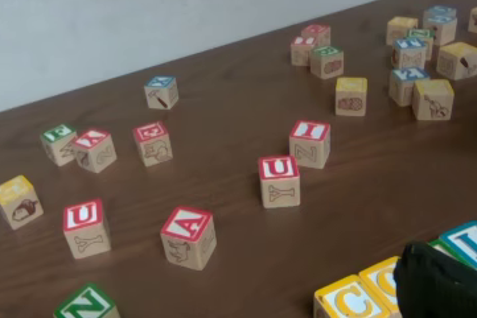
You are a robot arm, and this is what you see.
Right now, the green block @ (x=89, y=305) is 192 mm from the gripper tips.
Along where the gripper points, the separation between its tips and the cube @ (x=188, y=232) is 161 mm.
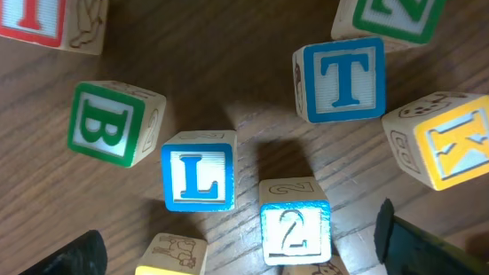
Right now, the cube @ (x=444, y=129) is 92 mm from the gripper tips.
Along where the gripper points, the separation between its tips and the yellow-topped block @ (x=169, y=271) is 23 mm.
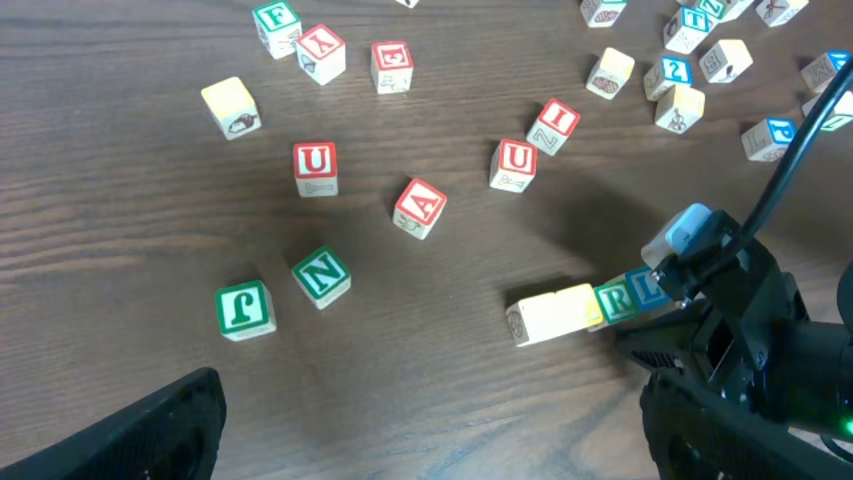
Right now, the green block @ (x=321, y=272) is 207 mm from the gripper tips.
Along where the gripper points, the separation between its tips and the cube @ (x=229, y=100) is 266 mm.
